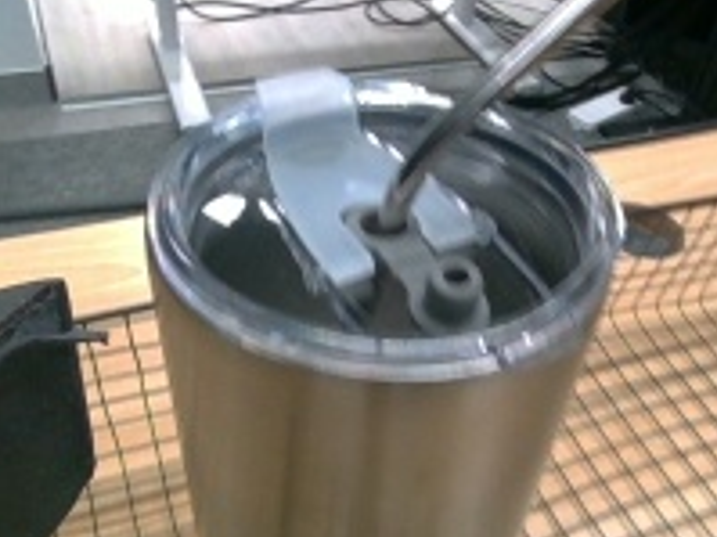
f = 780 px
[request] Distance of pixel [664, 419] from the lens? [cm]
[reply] Approx. 33.3 cm.
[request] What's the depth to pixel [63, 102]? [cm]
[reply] Approx. 157.9 cm.
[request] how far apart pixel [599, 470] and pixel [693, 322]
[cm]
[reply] Approx. 11.2 cm.
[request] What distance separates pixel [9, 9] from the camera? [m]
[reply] Approx. 1.486 m.
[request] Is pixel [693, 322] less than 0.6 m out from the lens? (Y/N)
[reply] Y.
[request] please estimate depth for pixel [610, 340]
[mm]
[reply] Approx. 368 mm.
